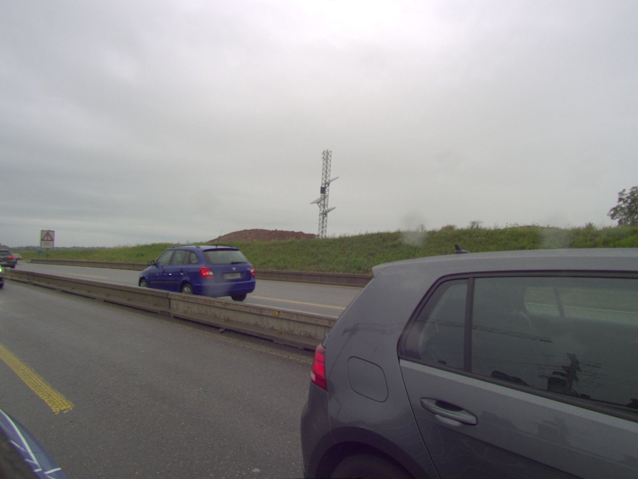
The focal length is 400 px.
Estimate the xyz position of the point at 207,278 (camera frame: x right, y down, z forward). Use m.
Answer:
(-2.51, 0.85, 9.02)

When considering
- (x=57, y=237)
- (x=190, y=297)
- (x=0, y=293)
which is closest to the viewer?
(x=190, y=297)

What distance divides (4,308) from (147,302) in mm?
3688

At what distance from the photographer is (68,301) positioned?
37.1 feet

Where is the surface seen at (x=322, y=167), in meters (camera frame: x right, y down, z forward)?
(0.36, -7.68, 43.79)

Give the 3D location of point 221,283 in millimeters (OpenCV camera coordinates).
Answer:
(-2095, 913, 8655)

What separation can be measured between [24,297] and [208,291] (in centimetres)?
689

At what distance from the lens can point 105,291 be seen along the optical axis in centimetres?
1143

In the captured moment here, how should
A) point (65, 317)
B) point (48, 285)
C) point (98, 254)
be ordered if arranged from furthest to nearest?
point (98, 254)
point (48, 285)
point (65, 317)

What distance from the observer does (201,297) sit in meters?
9.25

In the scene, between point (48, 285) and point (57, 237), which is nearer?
point (48, 285)

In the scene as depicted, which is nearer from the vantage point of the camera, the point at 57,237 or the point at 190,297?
the point at 190,297

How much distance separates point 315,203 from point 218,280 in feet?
116

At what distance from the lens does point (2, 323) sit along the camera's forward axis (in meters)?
8.09

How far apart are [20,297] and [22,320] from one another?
501cm

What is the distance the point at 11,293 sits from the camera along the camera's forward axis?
13.7 m

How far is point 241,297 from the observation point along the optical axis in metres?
8.29

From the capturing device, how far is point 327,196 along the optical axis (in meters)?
43.5

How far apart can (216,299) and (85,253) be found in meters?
59.2

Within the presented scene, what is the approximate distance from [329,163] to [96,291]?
113 ft

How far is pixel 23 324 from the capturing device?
7828 mm

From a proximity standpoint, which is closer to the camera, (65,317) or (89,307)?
(65,317)

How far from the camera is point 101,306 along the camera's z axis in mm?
10228
